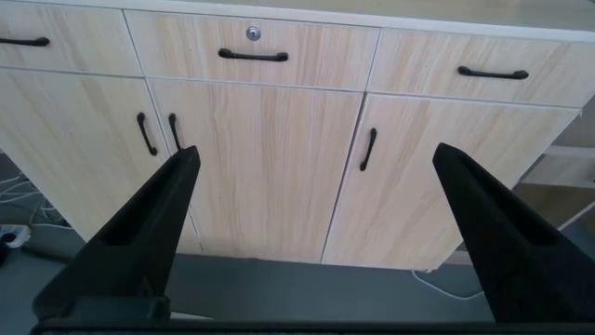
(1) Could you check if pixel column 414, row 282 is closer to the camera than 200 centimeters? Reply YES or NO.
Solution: YES
